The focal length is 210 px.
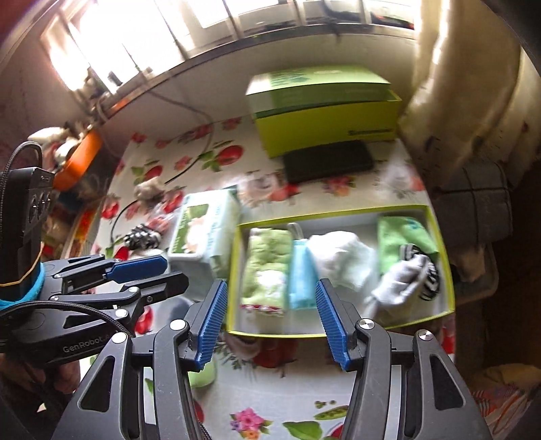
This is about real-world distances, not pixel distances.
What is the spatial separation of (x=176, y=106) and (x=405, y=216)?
1.943 ft

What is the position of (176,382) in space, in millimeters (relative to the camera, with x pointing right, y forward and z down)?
(-30, 48, 48)

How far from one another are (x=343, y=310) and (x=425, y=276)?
0.538 feet

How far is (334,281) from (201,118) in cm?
53.8

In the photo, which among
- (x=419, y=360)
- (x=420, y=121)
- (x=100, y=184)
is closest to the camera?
(x=419, y=360)

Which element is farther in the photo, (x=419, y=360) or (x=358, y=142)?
(x=358, y=142)

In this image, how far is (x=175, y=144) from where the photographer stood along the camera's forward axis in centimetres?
55.0

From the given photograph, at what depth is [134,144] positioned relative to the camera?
1.678ft

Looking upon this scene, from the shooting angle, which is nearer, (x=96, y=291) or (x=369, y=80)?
(x=369, y=80)

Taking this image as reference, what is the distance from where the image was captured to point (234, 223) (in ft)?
1.023

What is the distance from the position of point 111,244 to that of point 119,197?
0.142 m

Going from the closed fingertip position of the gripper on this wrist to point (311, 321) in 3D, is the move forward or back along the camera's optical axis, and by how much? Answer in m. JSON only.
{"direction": "forward", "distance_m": 0.109}

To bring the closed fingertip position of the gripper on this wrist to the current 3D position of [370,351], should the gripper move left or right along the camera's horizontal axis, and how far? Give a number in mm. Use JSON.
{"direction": "right", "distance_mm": 36}

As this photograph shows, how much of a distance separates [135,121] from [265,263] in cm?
60.5

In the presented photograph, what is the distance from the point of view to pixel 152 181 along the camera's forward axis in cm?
42.2

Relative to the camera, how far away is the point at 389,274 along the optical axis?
0.658 feet

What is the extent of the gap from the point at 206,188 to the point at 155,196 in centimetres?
15.8

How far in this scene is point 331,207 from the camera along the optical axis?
1.020 feet

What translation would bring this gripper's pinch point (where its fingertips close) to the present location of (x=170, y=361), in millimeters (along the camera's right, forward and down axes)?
(-36, -73, 10)

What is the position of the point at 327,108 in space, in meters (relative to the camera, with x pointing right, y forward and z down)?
(0.096, 0.298, -0.205)

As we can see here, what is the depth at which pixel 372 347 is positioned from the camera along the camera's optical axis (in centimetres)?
6.3

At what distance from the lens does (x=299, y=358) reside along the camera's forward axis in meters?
0.222

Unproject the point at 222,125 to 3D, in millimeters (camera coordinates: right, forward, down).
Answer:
(-132, 515, -291)

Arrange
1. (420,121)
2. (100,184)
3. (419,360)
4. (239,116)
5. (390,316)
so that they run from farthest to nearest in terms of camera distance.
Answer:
(100,184) > (239,116) > (420,121) > (390,316) > (419,360)

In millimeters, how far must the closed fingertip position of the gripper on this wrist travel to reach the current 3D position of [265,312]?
114

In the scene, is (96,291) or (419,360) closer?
(419,360)

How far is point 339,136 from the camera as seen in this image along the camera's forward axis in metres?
0.350
